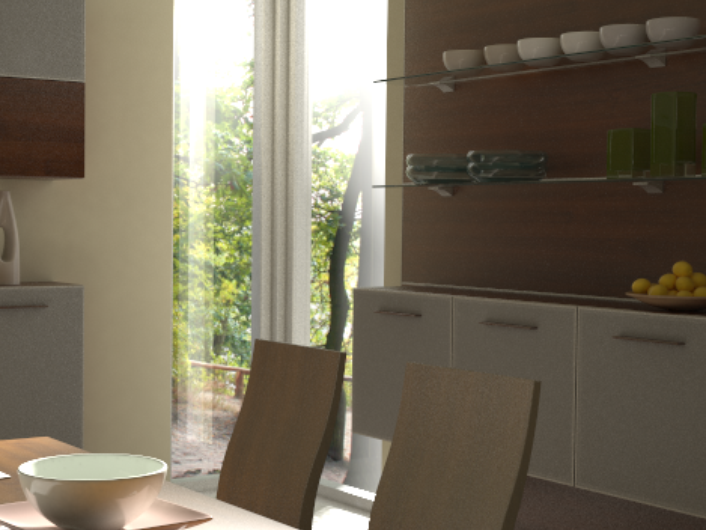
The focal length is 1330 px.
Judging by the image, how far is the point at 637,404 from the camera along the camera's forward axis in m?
3.98

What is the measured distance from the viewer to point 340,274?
242 inches

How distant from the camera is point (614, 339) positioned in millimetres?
4050

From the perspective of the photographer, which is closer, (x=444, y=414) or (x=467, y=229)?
(x=444, y=414)

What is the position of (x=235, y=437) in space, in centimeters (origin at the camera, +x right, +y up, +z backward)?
(-27, -40, -307)

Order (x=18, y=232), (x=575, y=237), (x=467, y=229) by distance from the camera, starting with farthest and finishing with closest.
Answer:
(x=18, y=232)
(x=467, y=229)
(x=575, y=237)

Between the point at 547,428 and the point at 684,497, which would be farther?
the point at 547,428

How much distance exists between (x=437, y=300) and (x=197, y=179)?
1926mm

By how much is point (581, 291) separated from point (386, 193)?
1.26m

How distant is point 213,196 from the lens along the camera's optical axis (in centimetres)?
634

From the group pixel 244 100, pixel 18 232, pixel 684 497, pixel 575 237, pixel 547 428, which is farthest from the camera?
pixel 244 100

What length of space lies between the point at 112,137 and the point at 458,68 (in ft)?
5.89

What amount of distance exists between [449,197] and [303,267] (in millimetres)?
1355

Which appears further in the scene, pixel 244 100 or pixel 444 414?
pixel 244 100

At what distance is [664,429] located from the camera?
12.8ft

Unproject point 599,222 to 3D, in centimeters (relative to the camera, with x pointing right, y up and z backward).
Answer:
(84, 15, -457)

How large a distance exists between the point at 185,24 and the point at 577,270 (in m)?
2.49

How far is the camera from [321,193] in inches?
247

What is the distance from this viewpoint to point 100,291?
232 inches

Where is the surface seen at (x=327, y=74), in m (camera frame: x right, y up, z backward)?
(-0.12, 0.89, -6.23)

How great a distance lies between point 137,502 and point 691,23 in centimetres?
265

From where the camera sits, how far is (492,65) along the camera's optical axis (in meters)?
4.63

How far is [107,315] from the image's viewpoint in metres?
5.93
